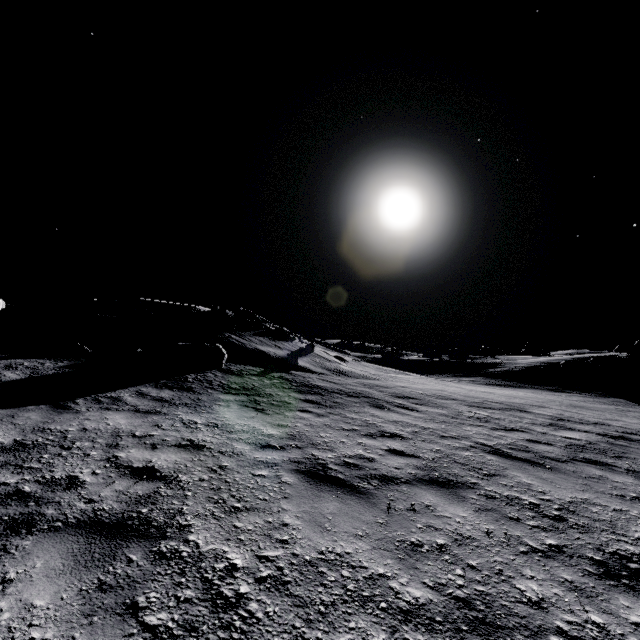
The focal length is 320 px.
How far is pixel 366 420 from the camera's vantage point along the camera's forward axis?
26.7 ft

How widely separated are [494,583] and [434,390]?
13.2 metres

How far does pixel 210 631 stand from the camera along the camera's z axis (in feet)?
7.02

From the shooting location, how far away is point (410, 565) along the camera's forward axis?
297cm

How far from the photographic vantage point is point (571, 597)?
2775 millimetres

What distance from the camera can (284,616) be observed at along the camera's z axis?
7.57 feet

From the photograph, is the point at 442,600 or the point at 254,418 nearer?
the point at 442,600

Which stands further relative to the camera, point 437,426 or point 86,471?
point 437,426

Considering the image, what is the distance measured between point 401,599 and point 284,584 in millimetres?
948

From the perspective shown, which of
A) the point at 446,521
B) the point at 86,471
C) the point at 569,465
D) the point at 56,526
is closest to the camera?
the point at 56,526

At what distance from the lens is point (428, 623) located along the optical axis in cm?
237

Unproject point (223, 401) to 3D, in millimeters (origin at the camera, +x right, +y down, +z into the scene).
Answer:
(-2556, 2159, 8477)

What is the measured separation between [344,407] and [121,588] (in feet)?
24.6

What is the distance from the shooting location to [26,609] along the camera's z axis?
216 cm

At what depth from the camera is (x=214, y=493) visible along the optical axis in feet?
12.7

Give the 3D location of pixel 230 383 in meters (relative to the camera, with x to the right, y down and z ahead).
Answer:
(-2.92, 2.07, 10.45)

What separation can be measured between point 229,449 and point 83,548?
2.54 m

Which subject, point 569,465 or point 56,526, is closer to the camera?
point 56,526

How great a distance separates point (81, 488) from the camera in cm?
367

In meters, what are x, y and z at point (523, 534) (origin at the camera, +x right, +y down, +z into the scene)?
(2.33, 2.45, 3.66)

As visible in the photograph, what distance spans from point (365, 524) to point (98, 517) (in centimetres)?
275

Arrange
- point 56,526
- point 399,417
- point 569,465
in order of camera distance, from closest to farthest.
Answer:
point 56,526 → point 569,465 → point 399,417

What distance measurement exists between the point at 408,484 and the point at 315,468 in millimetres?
1373
